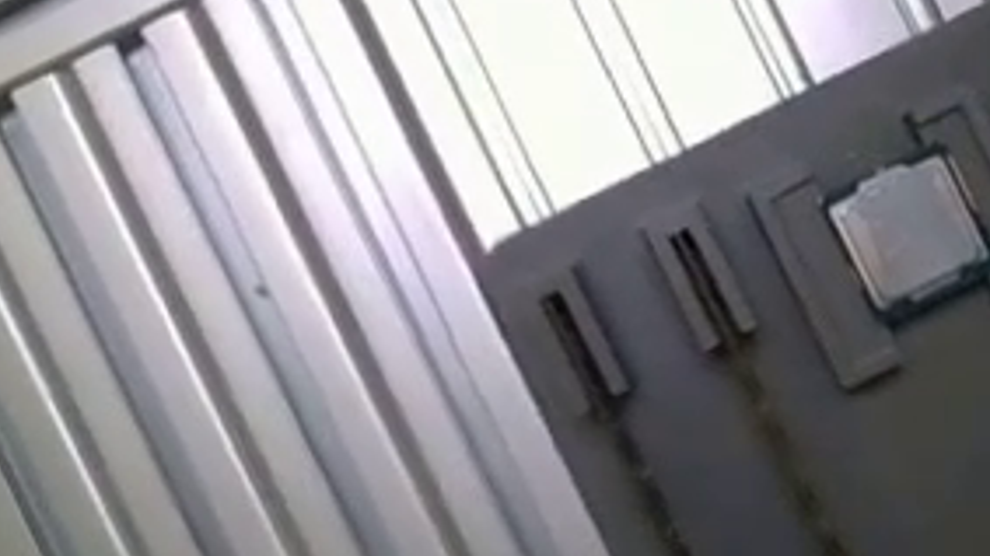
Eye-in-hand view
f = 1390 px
**Find the true width of the small square silver processor chip. (in centimeters) Roughly is fine. Write numbers in words.**
Three centimetres.

**distance from camera to the small square silver processor chip? (in centimeters) Roughly is fine. Write numbers in words.**
Thirty-six centimetres.

